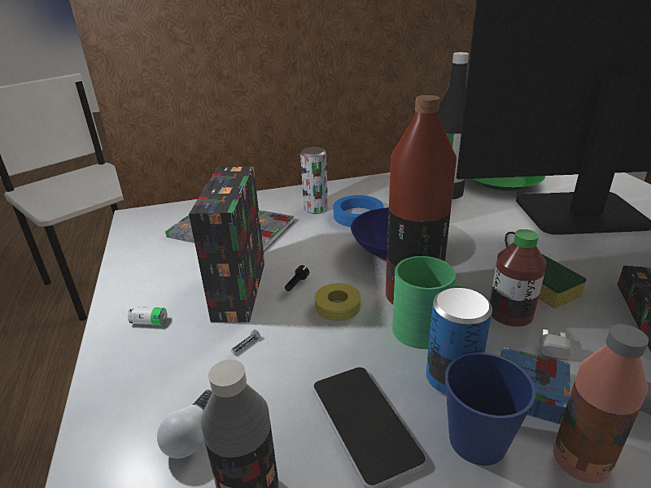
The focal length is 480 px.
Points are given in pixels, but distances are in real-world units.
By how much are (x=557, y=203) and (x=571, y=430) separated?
646mm

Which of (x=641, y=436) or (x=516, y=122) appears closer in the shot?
(x=641, y=436)

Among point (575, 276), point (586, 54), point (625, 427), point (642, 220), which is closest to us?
point (625, 427)

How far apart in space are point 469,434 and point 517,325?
26.1cm

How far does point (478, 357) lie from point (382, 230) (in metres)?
0.44

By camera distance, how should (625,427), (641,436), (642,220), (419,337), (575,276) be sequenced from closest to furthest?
(625,427) → (641,436) → (419,337) → (575,276) → (642,220)

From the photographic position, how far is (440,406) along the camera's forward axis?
1.876 ft

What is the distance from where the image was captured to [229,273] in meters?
0.67

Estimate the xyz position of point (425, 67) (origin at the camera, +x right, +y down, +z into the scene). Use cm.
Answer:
(27.6, -48.3, 130.4)

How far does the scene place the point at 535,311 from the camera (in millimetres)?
719

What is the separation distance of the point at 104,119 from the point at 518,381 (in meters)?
1.08

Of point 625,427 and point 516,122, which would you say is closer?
point 625,427

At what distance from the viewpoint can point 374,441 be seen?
523 millimetres

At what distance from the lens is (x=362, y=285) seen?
0.79m

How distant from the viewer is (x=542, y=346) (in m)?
0.63

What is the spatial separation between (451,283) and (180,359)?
0.38 m

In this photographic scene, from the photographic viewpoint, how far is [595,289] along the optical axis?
0.76m

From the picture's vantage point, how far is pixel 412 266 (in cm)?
67.7

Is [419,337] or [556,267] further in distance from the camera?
[556,267]

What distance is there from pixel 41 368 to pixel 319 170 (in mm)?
1368

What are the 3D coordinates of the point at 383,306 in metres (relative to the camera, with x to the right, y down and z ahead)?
(0.091, 0.097, 0.741)

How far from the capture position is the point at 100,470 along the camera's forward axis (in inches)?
20.19

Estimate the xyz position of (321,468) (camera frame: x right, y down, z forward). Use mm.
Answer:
(-4, 239, 506)
